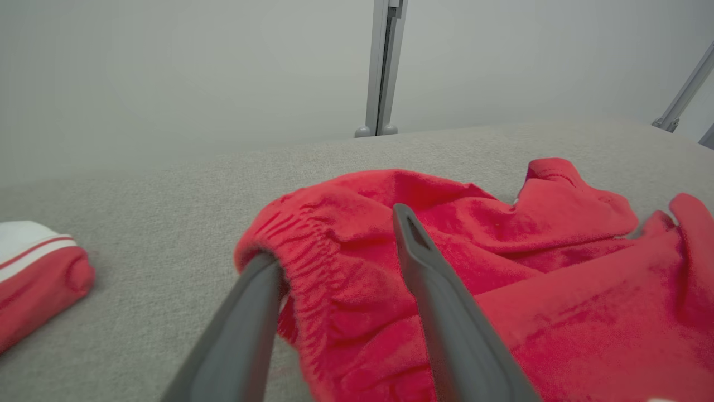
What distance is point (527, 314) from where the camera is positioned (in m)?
0.135

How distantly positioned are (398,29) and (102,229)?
571 millimetres

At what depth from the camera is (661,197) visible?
0.869 ft

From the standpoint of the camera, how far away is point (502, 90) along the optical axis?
2.300 ft

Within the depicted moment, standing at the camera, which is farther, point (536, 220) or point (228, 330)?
point (536, 220)

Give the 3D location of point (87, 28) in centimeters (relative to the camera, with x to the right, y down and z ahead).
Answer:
(-43.6, -26.8, 41.6)

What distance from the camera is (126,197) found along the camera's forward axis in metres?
0.247

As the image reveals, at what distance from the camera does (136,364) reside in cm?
13.5

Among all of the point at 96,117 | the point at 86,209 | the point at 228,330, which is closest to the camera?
the point at 228,330

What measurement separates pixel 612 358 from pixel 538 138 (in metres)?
0.311

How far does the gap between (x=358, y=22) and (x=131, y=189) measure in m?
0.473

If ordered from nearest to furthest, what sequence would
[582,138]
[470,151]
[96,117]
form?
[470,151] < [582,138] < [96,117]

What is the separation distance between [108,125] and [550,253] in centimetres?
71.2

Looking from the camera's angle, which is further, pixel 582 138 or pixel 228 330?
pixel 582 138

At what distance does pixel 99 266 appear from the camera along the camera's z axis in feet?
0.595

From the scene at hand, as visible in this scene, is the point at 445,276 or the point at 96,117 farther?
the point at 96,117

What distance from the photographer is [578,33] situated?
65.4 centimetres

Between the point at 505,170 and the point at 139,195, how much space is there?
0.364 metres

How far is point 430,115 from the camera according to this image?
0.690 meters

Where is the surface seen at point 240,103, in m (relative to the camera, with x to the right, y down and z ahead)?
(-0.235, -0.184, 0.553)

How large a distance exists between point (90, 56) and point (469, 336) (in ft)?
2.175

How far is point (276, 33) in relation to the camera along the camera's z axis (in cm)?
49.5

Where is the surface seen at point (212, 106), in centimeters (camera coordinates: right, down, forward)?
(-28.8, -17.4, 54.2)
